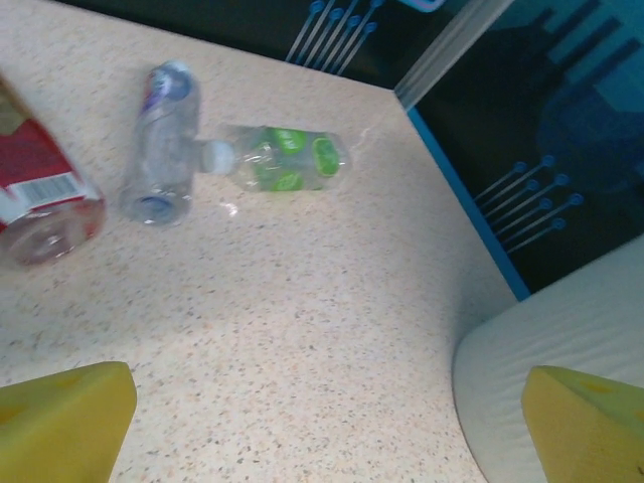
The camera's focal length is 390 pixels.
Tap the red-labelled bottle at (40, 196) on its right side, camera view. Does the red-labelled bottle at (40, 196) end up farther or closer, relative to the green-labelled bottle at (287, 159)?
farther
Adding atmospheric haze in post, where far objects fade toward gray, which of the red-labelled bottle at (40, 196) or the green-labelled bottle at (287, 159) would keep more of its original color?
the red-labelled bottle
If this photo were printed on thin paper and viewed from the printed side, on which side would the red-labelled bottle at (40, 196) be: left or right?
left
